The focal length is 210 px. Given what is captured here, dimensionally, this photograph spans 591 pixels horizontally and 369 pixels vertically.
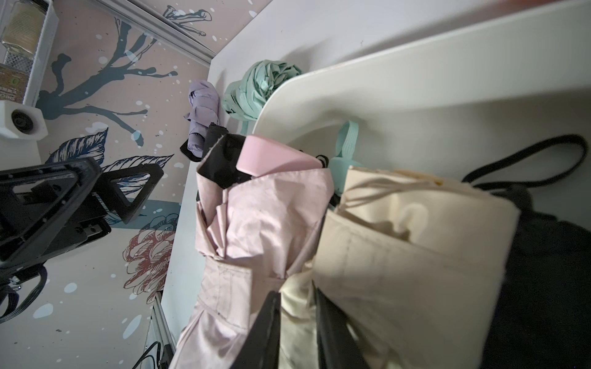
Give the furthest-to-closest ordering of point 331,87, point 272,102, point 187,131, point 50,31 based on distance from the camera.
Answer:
point 187,131, point 50,31, point 272,102, point 331,87

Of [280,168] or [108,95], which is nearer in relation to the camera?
[280,168]

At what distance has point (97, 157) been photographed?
551 millimetres

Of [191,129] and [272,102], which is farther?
[191,129]

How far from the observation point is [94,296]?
1.872ft

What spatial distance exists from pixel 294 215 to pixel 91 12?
2.527ft

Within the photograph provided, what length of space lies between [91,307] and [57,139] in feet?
1.399

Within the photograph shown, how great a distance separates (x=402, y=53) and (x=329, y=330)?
0.119 meters

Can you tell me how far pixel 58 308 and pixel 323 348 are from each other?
0.807 m

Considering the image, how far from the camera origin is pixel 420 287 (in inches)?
2.42

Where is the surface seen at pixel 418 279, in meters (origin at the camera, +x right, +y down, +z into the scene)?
(0.036, 0.027, 0.062)

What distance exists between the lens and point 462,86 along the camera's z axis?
0.111 metres

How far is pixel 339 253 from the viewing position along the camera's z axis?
8.1 centimetres

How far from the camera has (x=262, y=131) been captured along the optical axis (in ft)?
0.655

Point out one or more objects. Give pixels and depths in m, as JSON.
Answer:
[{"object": "cream umbrella", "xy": [399, 242], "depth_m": 0.065}]

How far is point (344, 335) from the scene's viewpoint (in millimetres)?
67

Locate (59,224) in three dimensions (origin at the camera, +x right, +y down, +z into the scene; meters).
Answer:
(-0.181, 0.030, 0.158)

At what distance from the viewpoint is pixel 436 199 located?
0.205ft
